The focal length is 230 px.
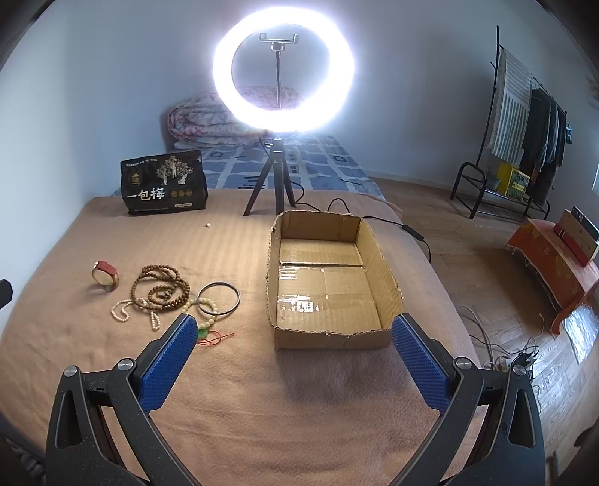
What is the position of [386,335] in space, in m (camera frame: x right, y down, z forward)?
(0.110, 0.106, 0.247)

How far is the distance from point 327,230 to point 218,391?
13.62 inches

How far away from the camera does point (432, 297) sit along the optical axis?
365 millimetres

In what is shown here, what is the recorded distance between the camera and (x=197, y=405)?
0.205 metres

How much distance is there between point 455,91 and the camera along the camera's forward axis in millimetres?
1209

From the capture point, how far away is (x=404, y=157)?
5.360 feet

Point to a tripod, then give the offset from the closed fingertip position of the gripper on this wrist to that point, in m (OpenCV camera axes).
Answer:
[279,180], offset (-0.032, -0.176, 0.326)

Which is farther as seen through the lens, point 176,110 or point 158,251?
point 176,110

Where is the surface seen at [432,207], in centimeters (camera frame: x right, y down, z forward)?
(99.0, -29.1, 142.1)

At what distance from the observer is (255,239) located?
1.519ft

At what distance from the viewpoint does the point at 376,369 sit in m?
0.259

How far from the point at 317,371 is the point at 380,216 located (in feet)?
1.473

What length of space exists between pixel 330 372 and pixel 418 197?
1.633 metres

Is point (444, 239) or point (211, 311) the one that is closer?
point (211, 311)

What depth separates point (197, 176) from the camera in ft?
1.650

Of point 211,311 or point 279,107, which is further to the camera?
point 279,107

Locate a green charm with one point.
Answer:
(202, 333)

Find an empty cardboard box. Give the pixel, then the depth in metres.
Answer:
(326, 284), 0.371 metres

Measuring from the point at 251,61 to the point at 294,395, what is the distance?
1747mm

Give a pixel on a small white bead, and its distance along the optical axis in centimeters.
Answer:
[207, 225], 48.7 centimeters

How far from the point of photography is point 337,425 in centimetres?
20.0
